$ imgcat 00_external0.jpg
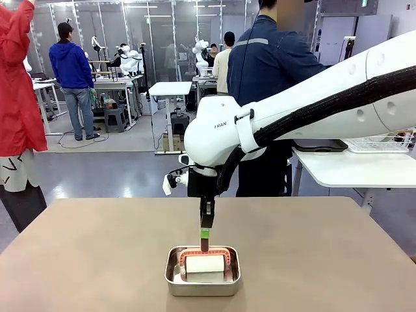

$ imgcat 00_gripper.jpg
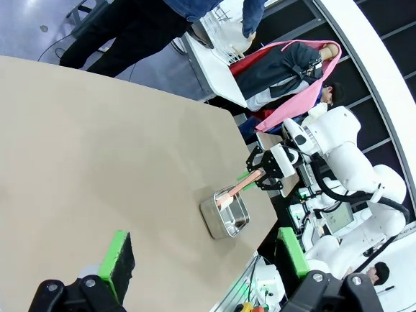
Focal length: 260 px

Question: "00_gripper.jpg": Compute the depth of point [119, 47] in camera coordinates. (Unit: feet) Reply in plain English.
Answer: Depth: 3.7 ft.

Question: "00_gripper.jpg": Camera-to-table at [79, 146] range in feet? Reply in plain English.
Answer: The camera is 1.4 ft from the table at [79, 146].

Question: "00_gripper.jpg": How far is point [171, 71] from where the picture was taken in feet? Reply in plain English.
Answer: Approximately 10.0 ft.

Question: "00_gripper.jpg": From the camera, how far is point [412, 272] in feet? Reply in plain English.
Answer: Point [412, 272] sits about 9.2 ft away.

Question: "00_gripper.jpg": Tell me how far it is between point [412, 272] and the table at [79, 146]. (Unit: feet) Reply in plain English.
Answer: ~14.7 ft

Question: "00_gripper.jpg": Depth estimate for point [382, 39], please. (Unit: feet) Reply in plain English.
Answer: The camera is 11.9 ft from point [382, 39].

